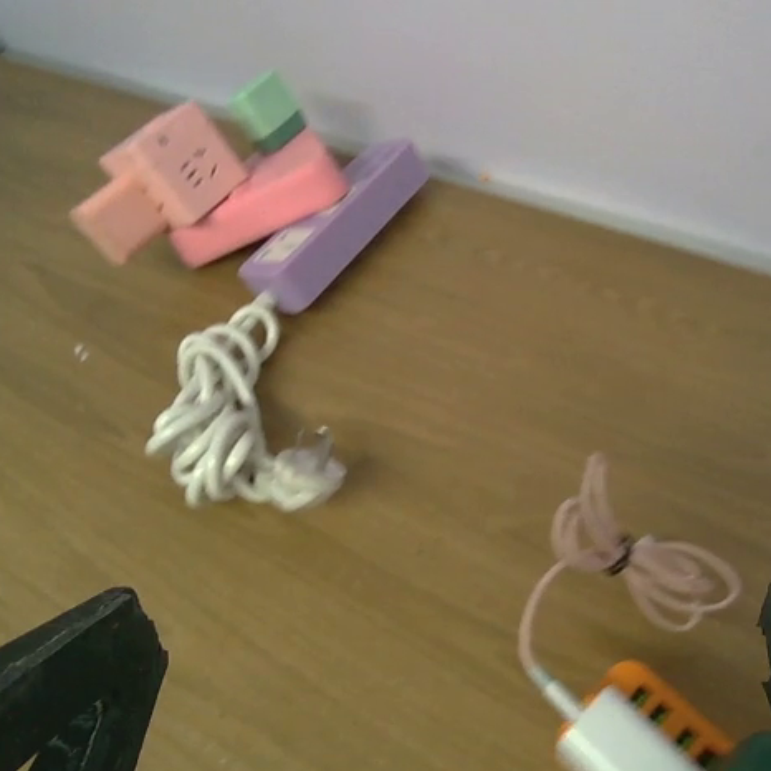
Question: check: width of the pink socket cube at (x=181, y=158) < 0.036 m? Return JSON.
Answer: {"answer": false}

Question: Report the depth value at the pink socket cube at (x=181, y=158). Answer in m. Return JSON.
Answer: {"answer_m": 0.419}

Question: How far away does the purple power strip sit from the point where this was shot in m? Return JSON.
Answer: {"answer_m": 0.407}

